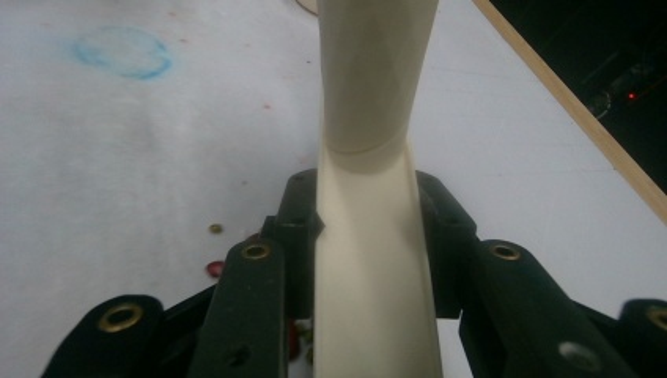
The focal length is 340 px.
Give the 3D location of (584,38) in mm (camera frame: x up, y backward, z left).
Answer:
(527, -1192, -883)

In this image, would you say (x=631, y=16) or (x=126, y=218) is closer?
(x=126, y=218)

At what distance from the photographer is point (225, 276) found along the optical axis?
2.57 inches

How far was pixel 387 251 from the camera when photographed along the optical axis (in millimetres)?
84

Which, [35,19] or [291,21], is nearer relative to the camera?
[35,19]

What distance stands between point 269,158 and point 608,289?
22.4 centimetres

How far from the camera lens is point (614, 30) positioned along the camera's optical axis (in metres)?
1.20

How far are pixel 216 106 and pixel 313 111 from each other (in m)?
0.06

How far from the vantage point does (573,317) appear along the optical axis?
55 millimetres

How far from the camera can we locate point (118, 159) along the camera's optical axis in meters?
0.16

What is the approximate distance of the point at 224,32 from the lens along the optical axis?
9.38 inches

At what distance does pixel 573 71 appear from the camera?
131.4 centimetres

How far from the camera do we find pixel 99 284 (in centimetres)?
12.5

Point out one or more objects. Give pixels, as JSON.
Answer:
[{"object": "blue ring", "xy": [123, 51]}]

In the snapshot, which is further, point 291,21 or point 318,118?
point 291,21

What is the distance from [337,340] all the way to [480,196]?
183 millimetres

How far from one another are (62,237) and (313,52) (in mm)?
199

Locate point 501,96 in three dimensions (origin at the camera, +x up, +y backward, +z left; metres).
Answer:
(0.086, -0.319, -0.157)
